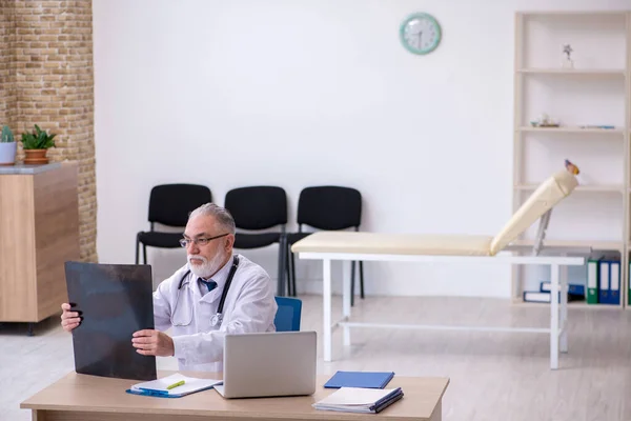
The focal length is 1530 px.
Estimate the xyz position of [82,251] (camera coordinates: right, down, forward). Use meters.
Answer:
(-1.85, 0.32, 12.15)

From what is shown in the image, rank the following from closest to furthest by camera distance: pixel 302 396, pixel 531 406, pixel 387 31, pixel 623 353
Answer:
pixel 302 396 < pixel 531 406 < pixel 623 353 < pixel 387 31

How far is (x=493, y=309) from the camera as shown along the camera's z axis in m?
11.0

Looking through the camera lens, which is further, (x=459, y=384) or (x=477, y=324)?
(x=477, y=324)

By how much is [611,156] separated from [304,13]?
101 inches

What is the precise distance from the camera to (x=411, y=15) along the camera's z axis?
11.4 m

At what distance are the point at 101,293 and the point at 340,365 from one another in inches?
161

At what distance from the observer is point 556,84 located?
11.1 m

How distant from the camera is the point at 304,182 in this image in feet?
39.2

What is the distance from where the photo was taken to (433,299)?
38.0ft

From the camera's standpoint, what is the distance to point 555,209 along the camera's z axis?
11.3 m

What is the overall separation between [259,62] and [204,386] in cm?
725

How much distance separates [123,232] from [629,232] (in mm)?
4037

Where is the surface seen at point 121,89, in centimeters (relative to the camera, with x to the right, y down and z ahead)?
(-154, -96, 1217)

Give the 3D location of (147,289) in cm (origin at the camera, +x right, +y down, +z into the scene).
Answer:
(-52, 25, 478)

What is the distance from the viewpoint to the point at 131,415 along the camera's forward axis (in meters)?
4.64

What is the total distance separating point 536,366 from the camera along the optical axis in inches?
344

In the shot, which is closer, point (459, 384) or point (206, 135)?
point (459, 384)

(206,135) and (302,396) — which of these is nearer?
(302,396)

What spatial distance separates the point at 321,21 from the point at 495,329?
363 centimetres

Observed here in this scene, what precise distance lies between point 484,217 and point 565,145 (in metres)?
0.83

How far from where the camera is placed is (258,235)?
11400mm

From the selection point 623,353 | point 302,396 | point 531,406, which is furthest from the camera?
point 623,353
